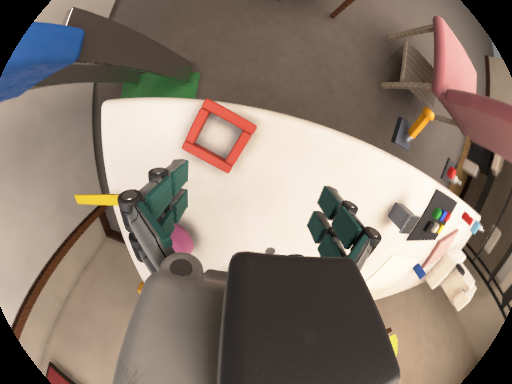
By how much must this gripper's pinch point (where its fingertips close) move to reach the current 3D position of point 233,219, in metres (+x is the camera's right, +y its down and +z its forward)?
(-0.042, 0.049, 0.172)

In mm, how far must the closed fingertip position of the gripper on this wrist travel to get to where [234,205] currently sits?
162

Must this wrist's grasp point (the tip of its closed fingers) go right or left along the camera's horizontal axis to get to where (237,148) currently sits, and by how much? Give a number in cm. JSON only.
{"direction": "left", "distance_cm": 2.5}

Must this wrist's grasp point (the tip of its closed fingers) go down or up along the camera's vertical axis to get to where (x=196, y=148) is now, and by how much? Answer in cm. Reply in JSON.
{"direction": "up", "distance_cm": 6.9}

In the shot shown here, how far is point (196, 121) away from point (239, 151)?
77 millimetres

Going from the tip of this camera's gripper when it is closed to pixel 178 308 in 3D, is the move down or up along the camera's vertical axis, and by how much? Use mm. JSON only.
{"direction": "down", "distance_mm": 27}

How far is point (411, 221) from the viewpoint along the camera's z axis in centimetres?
26.4

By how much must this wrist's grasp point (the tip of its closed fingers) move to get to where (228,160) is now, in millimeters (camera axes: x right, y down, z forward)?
(-39, -51, 96)

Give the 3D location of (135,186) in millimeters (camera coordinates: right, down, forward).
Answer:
(-243, -11, 281)

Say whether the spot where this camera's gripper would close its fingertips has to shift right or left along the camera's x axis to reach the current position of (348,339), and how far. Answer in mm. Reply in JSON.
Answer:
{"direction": "right", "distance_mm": 17}

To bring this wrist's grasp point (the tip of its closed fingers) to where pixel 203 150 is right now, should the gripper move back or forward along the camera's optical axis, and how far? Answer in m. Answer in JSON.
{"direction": "forward", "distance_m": 0.089}

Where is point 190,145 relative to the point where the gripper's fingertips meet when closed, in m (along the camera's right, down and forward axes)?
(-0.096, -0.073, 0.083)

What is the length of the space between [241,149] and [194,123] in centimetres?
7.9

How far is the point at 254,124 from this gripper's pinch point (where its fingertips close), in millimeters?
129

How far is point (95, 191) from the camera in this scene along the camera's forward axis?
102.8 cm

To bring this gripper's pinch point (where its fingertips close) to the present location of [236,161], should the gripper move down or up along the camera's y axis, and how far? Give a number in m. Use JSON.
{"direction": "up", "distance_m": 0.053}

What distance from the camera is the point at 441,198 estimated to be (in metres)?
0.313

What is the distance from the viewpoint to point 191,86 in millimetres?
816

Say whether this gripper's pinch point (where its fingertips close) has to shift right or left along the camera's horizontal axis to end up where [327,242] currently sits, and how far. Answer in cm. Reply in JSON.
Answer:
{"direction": "right", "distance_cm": 5.9}

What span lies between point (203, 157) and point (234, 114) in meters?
0.079
